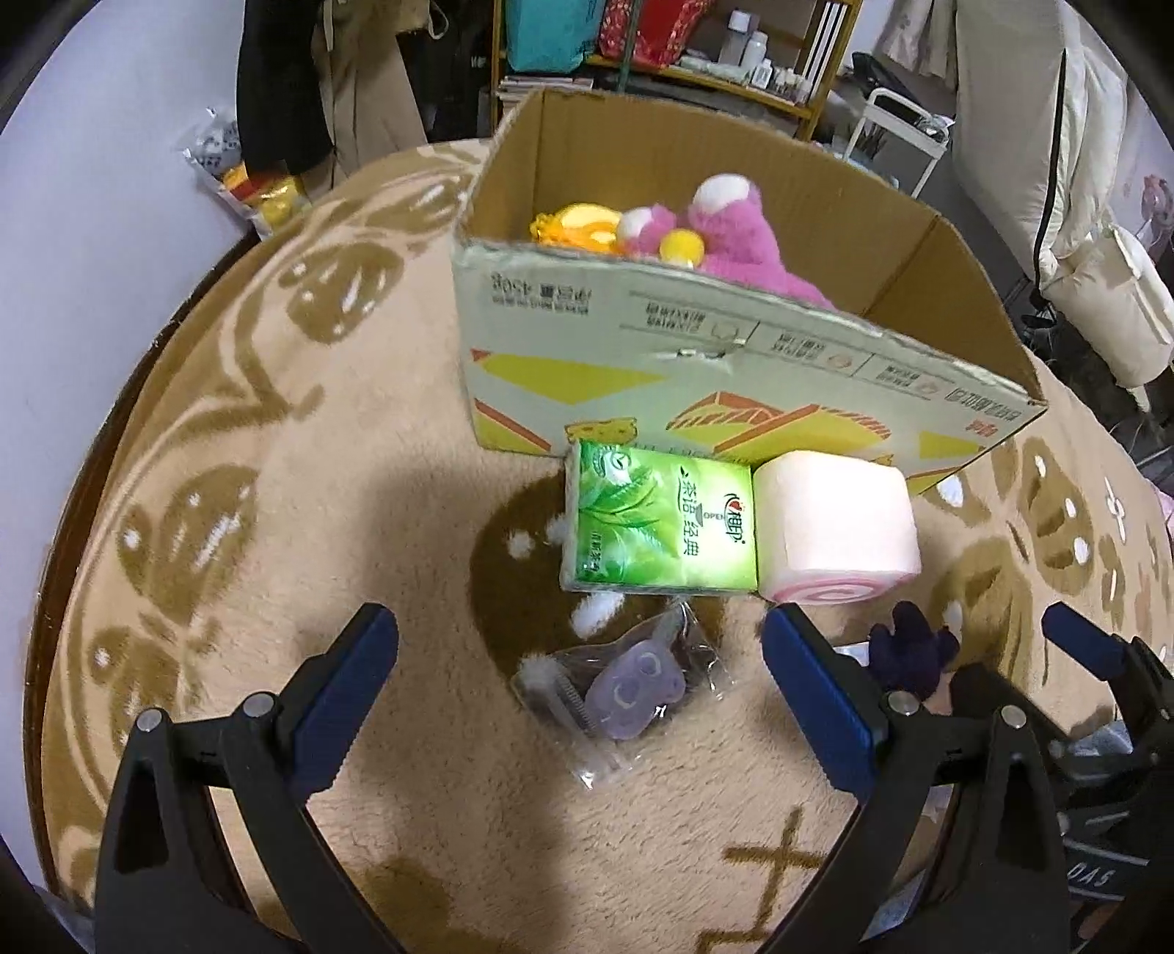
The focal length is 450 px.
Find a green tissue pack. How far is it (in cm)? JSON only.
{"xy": [654, 521], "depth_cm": 16.0}
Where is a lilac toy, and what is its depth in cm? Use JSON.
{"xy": [642, 680], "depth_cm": 16.0}
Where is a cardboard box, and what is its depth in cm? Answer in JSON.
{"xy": [654, 356], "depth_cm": 12.9}
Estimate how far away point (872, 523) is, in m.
0.154
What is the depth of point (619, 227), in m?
0.165
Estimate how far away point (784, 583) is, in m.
0.155
